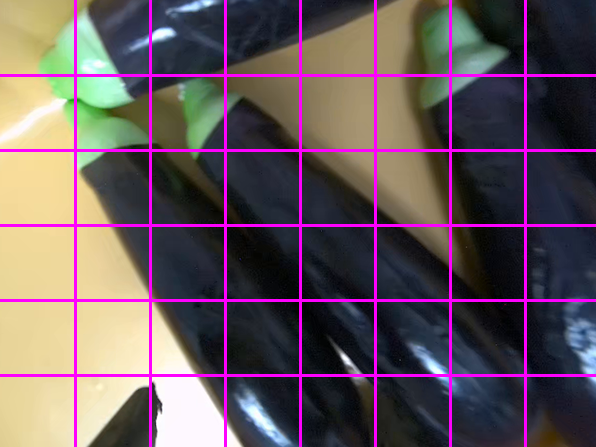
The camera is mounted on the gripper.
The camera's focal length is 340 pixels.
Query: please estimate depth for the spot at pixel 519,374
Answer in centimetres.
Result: Roughly 11.2 centimeters.
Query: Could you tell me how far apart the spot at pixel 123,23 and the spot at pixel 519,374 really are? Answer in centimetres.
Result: Roughly 15.2 centimeters.
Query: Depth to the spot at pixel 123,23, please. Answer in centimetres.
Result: Roughly 9.4 centimeters.
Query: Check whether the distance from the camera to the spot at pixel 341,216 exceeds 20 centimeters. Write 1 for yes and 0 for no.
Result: 0
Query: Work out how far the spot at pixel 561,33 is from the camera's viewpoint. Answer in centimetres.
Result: Roughly 10.9 centimeters.
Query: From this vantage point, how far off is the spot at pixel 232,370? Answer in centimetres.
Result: Roughly 10.1 centimeters.
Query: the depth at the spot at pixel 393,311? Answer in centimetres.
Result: Roughly 10.7 centimeters.
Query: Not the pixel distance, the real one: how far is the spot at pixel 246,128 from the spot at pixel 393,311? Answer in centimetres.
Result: Roughly 7.0 centimeters.
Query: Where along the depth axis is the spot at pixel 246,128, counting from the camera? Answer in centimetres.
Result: Roughly 11.1 centimeters.
